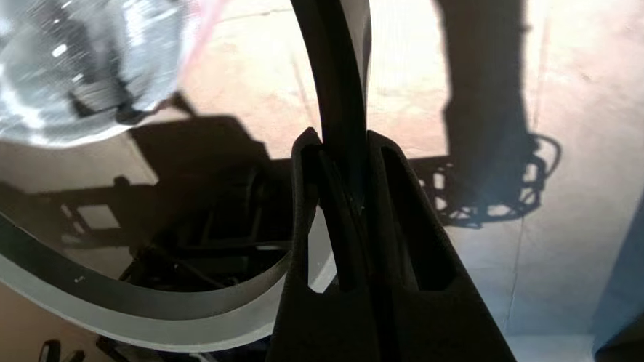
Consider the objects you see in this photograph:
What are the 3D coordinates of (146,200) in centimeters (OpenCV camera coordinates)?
(-32.3, 3.6, 85.8)

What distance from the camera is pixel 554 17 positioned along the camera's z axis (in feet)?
1.729

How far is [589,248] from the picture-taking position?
85.5 cm

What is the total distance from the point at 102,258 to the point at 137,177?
32.9 cm

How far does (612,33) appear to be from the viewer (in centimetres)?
53.5

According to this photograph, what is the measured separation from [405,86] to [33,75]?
0.437 metres

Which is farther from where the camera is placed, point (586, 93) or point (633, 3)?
point (586, 93)

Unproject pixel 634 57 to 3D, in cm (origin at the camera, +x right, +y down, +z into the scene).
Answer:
(37.5, -14.8, 55.7)

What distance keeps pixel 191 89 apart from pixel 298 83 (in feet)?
0.500

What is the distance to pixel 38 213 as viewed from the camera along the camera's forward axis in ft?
3.026

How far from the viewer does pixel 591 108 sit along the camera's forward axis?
620mm

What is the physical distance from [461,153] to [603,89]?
0.660 feet

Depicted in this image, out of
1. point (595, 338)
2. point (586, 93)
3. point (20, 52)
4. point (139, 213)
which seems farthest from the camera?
point (595, 338)

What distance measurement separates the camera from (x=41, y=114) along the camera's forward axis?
0.328m

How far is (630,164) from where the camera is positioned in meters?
0.689

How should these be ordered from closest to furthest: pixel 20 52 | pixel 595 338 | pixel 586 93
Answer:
pixel 20 52 → pixel 586 93 → pixel 595 338

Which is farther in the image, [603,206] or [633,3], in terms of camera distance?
[603,206]

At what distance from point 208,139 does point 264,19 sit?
23.4 cm

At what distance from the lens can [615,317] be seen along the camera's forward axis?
1.034m

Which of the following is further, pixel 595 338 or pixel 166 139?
pixel 595 338

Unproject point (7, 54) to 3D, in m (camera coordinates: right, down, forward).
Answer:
(-0.214, -0.086, 0.312)

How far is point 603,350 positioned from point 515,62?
0.925 metres

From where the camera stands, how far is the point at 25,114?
12.94 inches
